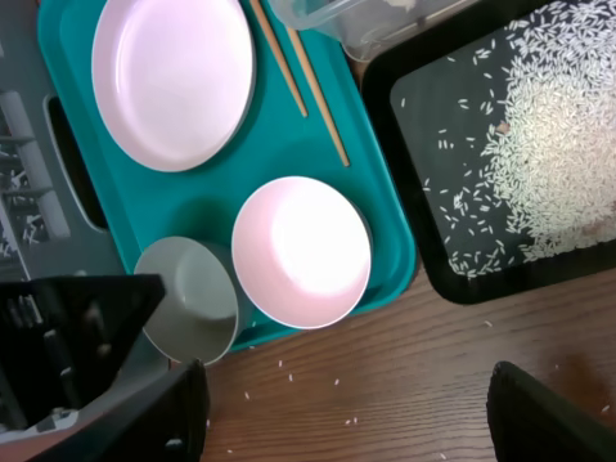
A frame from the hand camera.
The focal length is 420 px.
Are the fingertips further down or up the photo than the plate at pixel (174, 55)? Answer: down
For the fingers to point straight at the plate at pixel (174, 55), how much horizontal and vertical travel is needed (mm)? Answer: 163 to the left and 58 up
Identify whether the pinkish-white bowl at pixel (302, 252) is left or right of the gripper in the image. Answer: left
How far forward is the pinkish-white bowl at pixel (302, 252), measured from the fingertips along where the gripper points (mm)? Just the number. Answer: 254
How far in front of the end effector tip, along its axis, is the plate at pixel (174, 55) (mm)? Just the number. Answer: 348
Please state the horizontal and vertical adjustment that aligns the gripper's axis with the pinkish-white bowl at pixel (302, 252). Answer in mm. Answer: 40 to the left and 100 down
